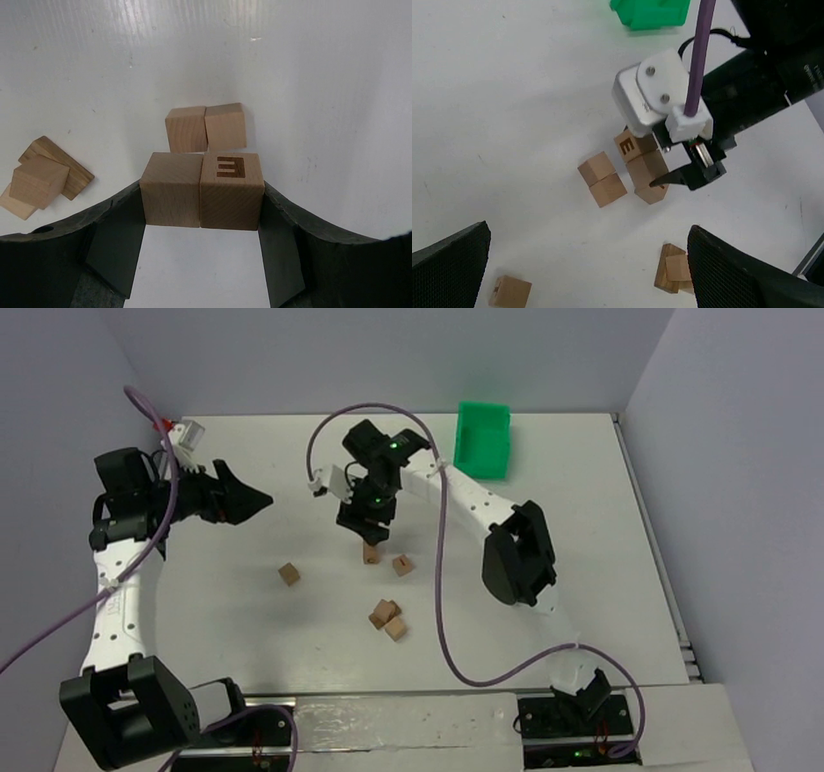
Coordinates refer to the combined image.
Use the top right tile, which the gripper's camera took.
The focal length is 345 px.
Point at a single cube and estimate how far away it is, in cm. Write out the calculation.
Pixel: (510, 293)
Edges: (493, 289), (527, 298)
Size in pixels = sqrt((527 - 493)**2 + (298 - 289)**2) = 35 px
Physical size ~ 3.4 cm
Distance = focal length * physical size / size in pixels = 345 * 3.4 / 35 = 33.5 cm
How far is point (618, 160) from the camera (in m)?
0.475
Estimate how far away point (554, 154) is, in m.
0.431
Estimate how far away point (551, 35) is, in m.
0.482
